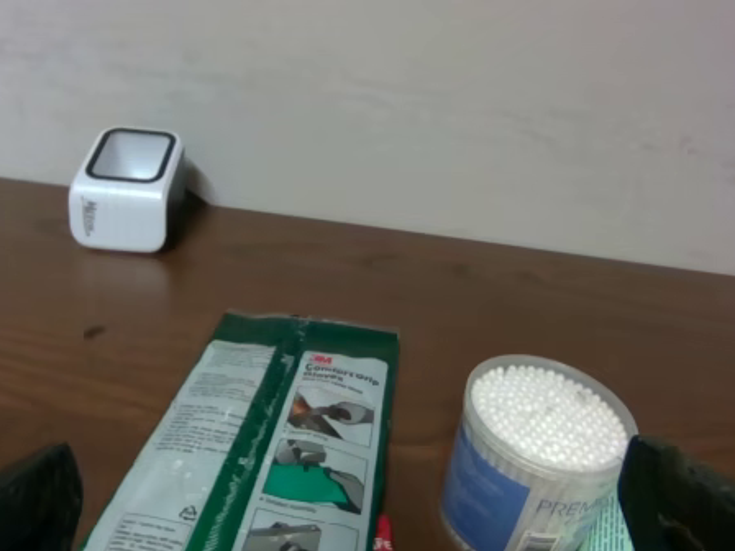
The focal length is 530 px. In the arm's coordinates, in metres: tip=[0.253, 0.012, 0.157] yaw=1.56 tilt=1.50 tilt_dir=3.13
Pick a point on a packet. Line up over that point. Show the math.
Packet: at (241, 510)
Where the gripper would land: below the image
Gap right in the image: about -0.037 m
Gap up in the image: about 0.110 m
Image right, in the arm's axes = (cos(yaw), sin(yaw)) = (cos(1.56), sin(1.56)) = (0.011, 1.000)
Image up, in the arm's axes = (-sin(yaw), cos(yaw)) = (-1.000, 0.011)
Move = gap right * image right + gap up * image up = -0.037 * (0.011, 1.000) + 0.110 * (-1.000, 0.011) = (-0.110, -0.036) m
Target = tip + move = (0.253, 0.012) + (-0.110, -0.036) = (0.143, -0.024) m
Length of the move = sqrt((-0.110)^2 + (-0.036)^2) = 0.116 m
Lined up already (within 0.02 m)? 0.116 >= 0.02, so no
